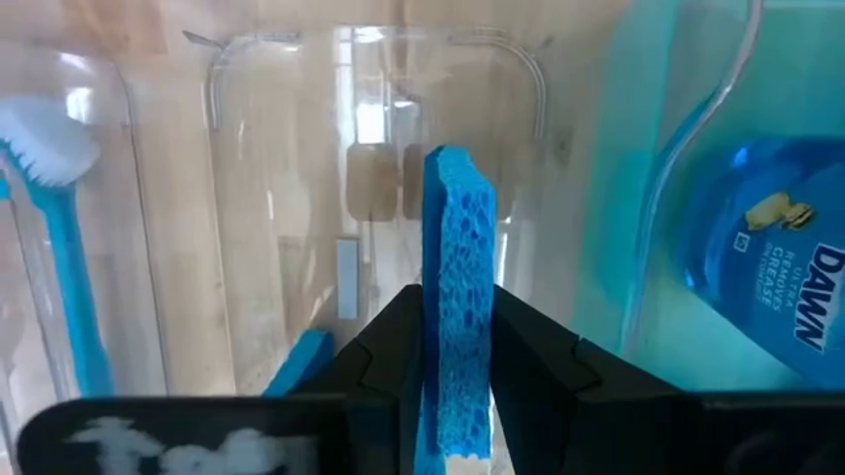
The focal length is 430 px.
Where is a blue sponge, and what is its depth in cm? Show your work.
Pixel: (454, 264)
Edge pixels: (422, 310), (491, 312)
Size in pixels = √((491 − 422)² + (312 − 310)²) = 69 px
Real size ≈ 1.4 cm
Depth = focal length × real size / size in pixels = 430 × 1.4 / 69 = 8.7 cm
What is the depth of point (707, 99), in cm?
17.3
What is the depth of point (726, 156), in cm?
17.4
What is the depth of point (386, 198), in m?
0.19
